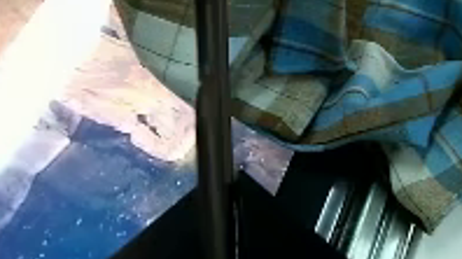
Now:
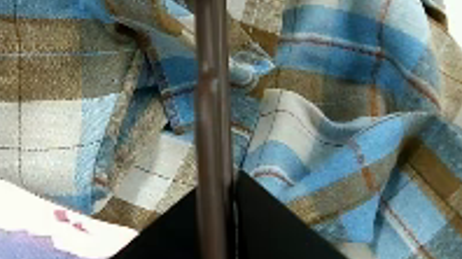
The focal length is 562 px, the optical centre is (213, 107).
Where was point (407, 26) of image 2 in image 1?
out of view
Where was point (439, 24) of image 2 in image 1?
out of view
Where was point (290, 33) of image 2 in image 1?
out of view
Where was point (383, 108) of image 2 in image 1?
[443, 61]
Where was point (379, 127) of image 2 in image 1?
[439, 69]
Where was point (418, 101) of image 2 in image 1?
out of view
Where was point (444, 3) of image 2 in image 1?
out of view
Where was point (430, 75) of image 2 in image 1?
out of view
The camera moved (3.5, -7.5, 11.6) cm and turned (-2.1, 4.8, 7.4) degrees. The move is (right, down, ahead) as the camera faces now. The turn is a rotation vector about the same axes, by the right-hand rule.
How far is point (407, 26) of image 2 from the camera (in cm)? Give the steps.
In image 1: out of view, so can't triangulate
Depth ≈ 32.5 cm
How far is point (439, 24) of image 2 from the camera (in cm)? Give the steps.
In image 1: out of view, so can't triangulate
Depth ≈ 35.6 cm
